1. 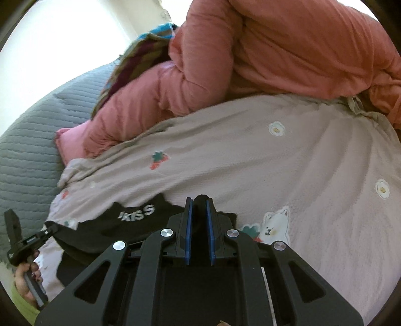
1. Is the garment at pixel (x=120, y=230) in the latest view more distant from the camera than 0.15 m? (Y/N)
Y
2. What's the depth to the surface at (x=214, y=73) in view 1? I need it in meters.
That's 0.315 m.
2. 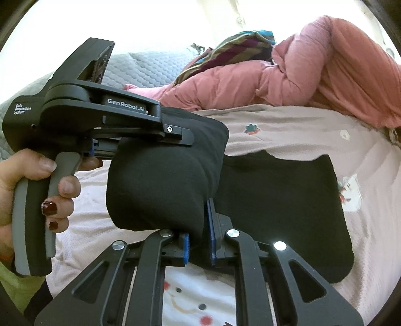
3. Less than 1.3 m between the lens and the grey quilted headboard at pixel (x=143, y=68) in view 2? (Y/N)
Y
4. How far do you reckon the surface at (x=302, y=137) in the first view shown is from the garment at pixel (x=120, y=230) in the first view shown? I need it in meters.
0.389 m
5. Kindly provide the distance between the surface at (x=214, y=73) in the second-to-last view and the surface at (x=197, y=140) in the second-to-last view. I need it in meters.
Around 0.170 m.
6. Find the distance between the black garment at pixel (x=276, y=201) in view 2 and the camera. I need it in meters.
About 0.205 m.
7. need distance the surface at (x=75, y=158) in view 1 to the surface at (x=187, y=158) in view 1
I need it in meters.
That's roughly 0.664 m.
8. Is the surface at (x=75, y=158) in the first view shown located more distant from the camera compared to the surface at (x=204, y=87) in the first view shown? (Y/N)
Y
